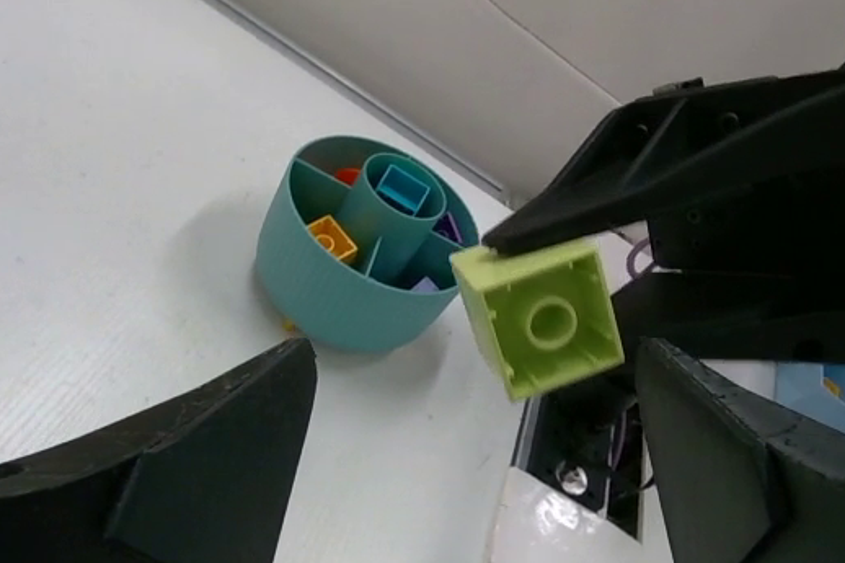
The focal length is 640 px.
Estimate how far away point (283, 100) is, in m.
0.619
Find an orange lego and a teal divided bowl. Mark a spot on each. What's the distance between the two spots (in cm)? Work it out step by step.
Orange lego: pixel (331, 239), depth: about 42.3 cm
Teal divided bowl: pixel (304, 271), depth: about 41.1 cm
Offset in the image plane: about 2.6 cm
Depth offset = 42.3 - 41.1 = 1.2 cm
Distance = sqrt(offset in the image plane^2 + depth offset^2) = sqrt(2.6^2 + 1.2^2) = 2.9 cm
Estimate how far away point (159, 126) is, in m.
0.512
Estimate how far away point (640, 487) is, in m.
0.553
